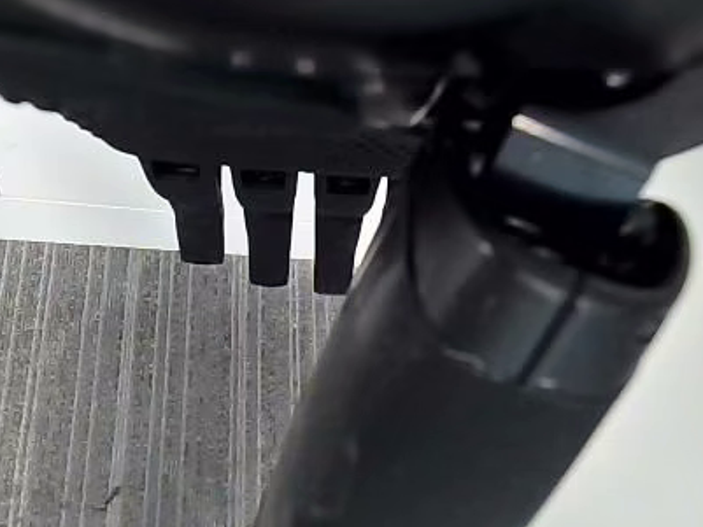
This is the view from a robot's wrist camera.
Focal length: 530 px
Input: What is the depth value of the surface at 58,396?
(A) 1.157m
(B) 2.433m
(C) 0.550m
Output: (C)
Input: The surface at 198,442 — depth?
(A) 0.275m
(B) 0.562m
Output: (B)
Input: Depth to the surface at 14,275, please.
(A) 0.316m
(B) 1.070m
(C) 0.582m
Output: (C)
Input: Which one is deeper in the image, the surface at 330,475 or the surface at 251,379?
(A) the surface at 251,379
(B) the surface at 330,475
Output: (A)
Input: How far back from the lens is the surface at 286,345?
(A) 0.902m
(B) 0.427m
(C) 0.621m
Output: (C)
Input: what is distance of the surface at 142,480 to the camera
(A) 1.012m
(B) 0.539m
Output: (B)
